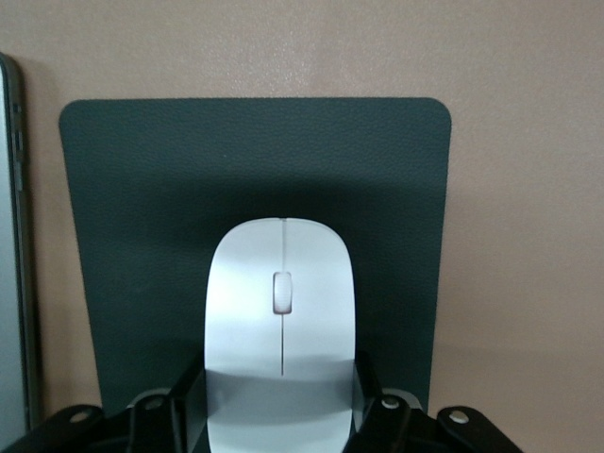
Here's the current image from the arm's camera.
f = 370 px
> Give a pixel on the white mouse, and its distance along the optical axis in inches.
(x=280, y=302), 5.5 inches
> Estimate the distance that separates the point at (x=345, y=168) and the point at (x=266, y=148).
My estimate is 1.3 inches.
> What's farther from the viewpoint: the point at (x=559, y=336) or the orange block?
I can't find the orange block in this picture.
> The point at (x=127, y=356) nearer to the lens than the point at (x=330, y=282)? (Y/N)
N.
